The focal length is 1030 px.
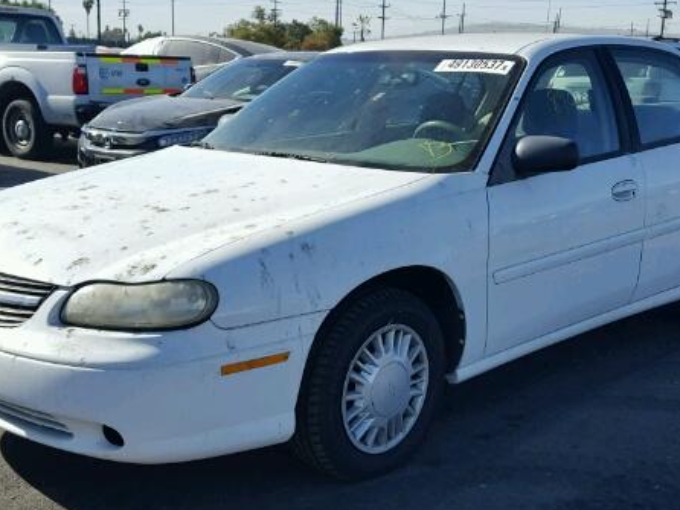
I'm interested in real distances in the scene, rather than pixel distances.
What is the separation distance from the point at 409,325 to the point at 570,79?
166cm

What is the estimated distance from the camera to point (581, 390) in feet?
16.2

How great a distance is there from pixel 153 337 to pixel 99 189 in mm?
1252

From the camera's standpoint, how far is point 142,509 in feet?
11.9

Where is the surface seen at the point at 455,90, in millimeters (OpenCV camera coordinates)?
(506, -724, 4531)

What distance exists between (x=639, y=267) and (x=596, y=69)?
98 centimetres

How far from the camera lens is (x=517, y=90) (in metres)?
4.43

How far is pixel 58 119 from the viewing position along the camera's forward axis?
12656 millimetres

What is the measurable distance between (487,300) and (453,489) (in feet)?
2.57

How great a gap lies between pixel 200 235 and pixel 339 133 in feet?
4.15

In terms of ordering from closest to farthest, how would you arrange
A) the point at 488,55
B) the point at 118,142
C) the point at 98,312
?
1. the point at 98,312
2. the point at 488,55
3. the point at 118,142

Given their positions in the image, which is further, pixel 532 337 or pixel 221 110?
pixel 221 110

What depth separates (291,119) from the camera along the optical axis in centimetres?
487

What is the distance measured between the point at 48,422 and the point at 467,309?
1648 millimetres

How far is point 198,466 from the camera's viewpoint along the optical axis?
398 cm

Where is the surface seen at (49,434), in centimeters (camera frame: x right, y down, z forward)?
(-97, 60, 340)

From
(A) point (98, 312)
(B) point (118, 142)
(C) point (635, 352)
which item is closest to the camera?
(A) point (98, 312)

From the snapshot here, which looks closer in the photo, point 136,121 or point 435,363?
point 435,363

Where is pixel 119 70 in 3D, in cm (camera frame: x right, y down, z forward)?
(-272, -228, 1270)

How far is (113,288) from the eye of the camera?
3.28 metres

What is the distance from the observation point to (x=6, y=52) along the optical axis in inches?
522

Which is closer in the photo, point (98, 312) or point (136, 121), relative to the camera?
point (98, 312)

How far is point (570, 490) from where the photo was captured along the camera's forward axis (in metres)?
3.80
